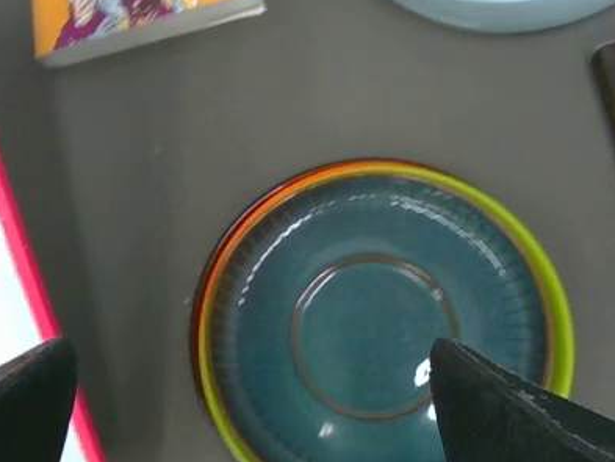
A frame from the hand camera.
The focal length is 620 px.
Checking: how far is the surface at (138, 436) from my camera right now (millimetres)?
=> 283
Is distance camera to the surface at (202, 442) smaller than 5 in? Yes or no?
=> no
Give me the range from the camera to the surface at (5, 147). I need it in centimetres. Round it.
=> 34
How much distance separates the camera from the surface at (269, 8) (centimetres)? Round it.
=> 34
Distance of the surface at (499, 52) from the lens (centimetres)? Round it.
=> 31
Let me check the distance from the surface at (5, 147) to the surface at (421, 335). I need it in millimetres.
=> 248
